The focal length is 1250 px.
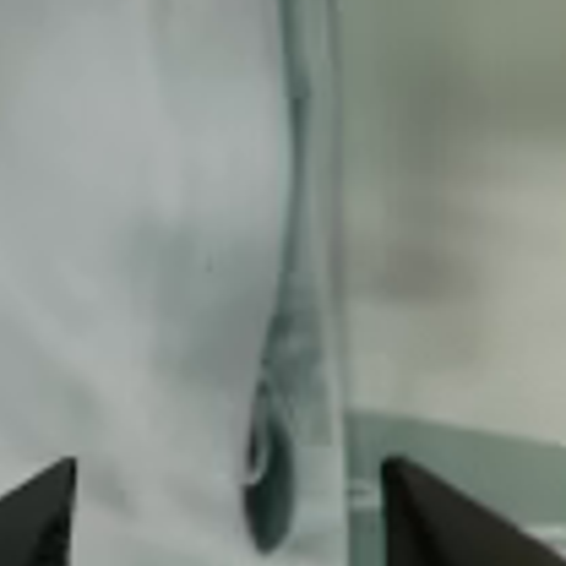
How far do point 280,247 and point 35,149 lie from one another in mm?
42

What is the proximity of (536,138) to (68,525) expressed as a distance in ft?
0.282

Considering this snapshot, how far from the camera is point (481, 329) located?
0.601ft

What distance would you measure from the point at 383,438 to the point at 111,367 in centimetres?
4.9

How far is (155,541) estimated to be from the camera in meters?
0.240

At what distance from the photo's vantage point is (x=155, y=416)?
219 mm

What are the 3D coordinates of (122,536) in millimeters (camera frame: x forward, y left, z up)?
(243, 31, -49)

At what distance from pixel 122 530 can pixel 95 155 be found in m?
0.085

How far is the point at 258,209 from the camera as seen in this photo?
0.184 m

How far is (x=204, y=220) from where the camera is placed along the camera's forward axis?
190 mm

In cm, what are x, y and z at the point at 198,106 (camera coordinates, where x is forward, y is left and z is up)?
(17.8, 1.2, 2.5)

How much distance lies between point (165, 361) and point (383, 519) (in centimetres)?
4.5

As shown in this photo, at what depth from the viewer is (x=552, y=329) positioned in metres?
0.179

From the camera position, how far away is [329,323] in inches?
7.57

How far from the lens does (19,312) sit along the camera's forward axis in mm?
217

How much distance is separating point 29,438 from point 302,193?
0.086 metres

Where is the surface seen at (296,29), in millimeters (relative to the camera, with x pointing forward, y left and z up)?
(167, -2, 34)

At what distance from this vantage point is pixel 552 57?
15.5cm
